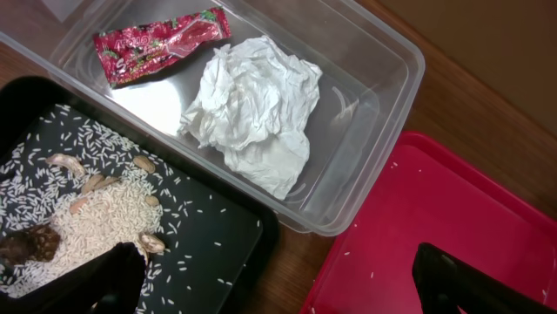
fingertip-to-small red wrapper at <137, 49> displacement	14.5 cm left, 4.5 cm up, 23.7 cm forward.
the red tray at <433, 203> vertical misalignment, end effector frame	12.7 cm down.
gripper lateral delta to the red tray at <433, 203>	18.8 cm right.
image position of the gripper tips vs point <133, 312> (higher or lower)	Higher.
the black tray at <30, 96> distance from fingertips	29.2 cm.
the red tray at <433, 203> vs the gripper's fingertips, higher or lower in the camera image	Higher.
